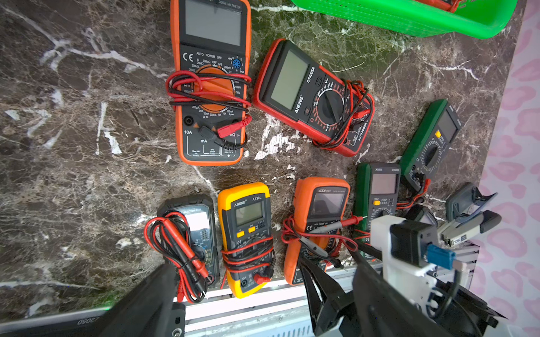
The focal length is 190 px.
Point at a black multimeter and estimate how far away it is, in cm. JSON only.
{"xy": [195, 206], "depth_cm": 22.9}
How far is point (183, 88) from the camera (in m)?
0.193
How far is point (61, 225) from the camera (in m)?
0.209
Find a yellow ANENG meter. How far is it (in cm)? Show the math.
Position in the image: (248, 253)
Opposite edges: (242, 185), (251, 293)
Span in the image = sqrt((251 - 242)^2 + (293 - 185)^2) = 108 px
Actual span ≈ 14.2 cm
Depth = focal length * actual span / span in the image = 190 * 14.2 / 108 = 25.0 cm
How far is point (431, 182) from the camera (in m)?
0.437
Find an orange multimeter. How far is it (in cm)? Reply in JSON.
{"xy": [211, 25], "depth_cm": 19.2}
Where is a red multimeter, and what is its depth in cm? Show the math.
Position in the image: (299, 93)
Opposite edges: (296, 129), (330, 72)
Span in the image = sqrt((330 - 296)^2 + (129 - 72)^2) = 66 px
Actual span ≈ 8.7 cm
Depth = focal length * actual span / span in the image = 190 * 8.7 / 66 = 25.0 cm
